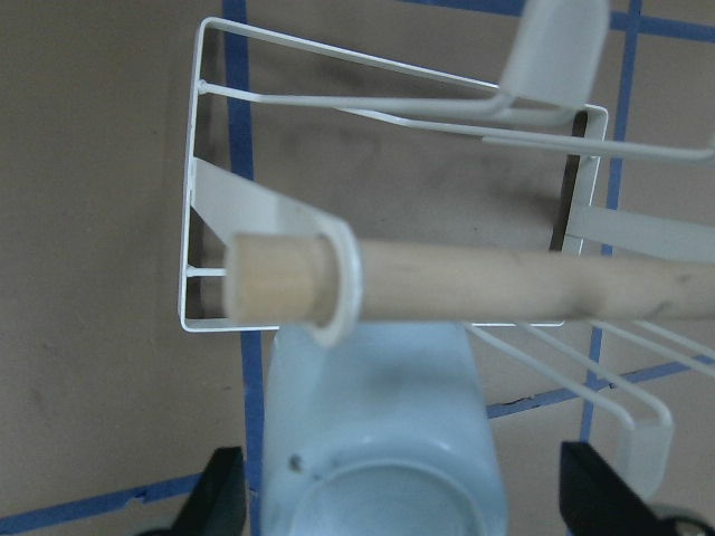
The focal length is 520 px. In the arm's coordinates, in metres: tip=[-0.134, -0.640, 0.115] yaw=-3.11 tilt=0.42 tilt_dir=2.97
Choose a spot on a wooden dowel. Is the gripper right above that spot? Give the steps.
Wooden dowel: pixel (282, 278)
Where the gripper would land: (291, 342)
Offset right in the image ≈ -0.050 m
Offset up in the image ≈ 0.073 m
Image right, in the arm's axes = (cos(yaw), sin(yaw)) = (cos(-3.11), sin(-3.11)) = (-1.000, -0.032)
Image up, in the arm's axes = (-sin(yaw), cos(yaw)) = (0.032, -1.000)
Move = offset right * image right + offset up * image up = -0.050 * (-1.000, -0.032) + 0.073 * (0.032, -1.000) = (0.052, -0.071) m
Target = tip + move = (-0.134, -0.640) + (0.052, -0.071) = (-0.082, -0.711) m
Distance to move = sqrt(0.052^2 + (-0.071)^2) = 0.088 m
Lined up (within 0.02 m)? 0.088 >= 0.02, so no
